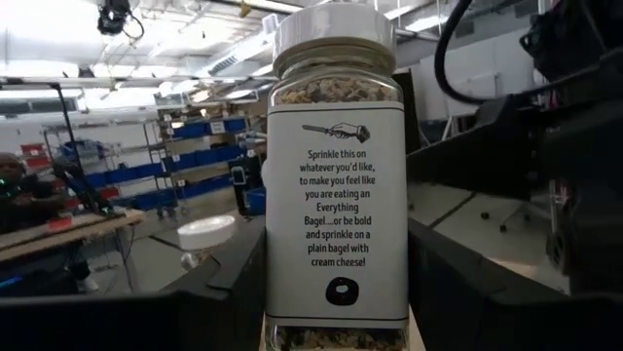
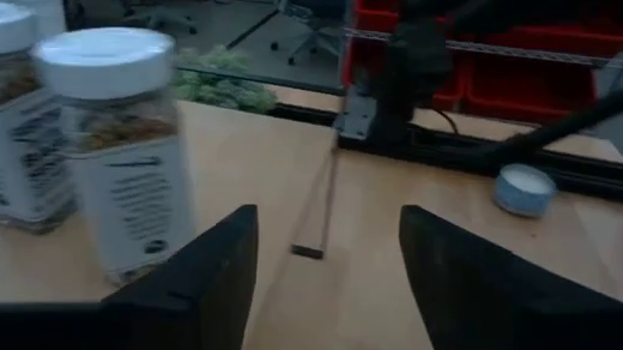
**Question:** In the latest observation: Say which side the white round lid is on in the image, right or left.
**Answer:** Left

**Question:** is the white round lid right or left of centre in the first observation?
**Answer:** Left

